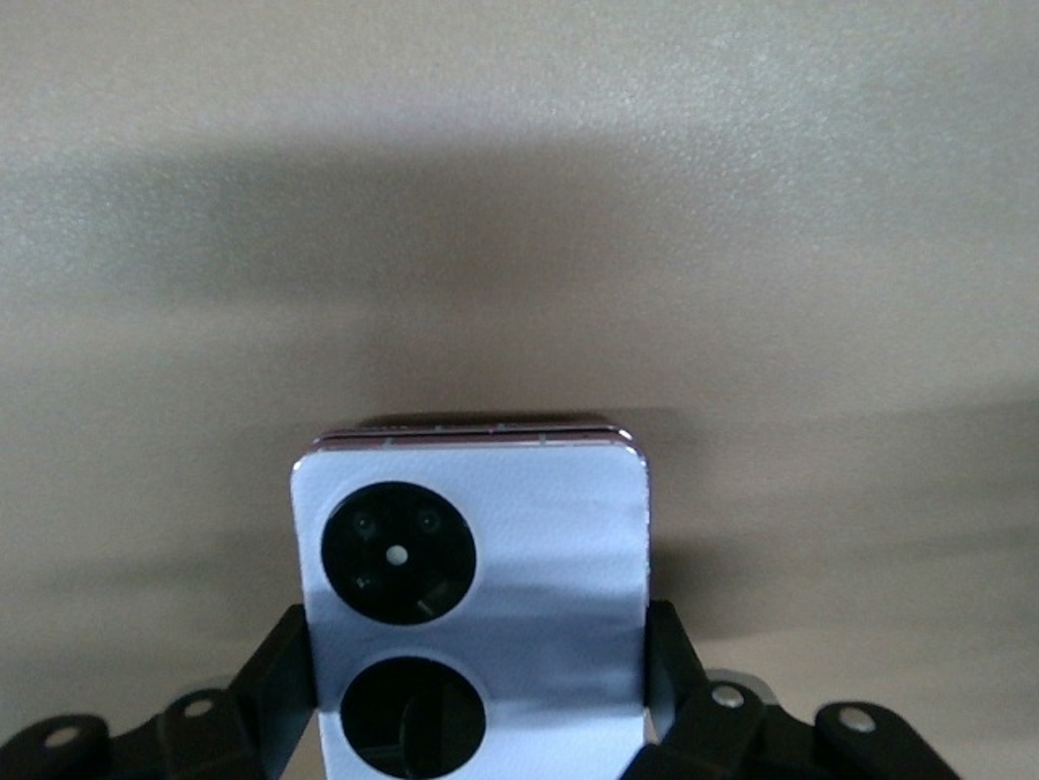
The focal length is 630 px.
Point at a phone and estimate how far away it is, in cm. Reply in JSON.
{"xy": [474, 553], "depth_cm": 12.4}
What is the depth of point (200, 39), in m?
0.114
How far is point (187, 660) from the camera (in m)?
0.159
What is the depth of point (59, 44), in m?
0.115
